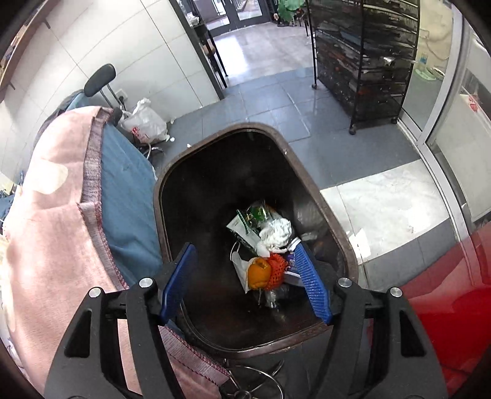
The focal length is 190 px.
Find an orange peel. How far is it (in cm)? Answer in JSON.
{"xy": [259, 271], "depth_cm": 37.9}
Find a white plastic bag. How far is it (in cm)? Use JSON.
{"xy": [144, 122], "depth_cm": 103.0}
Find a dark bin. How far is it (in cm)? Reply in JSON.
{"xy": [310, 190], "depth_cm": 20.3}
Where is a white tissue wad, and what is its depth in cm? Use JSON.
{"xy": [276, 230], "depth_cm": 42.6}
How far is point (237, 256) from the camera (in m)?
0.450
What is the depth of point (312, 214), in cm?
23.6
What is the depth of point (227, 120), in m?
1.102
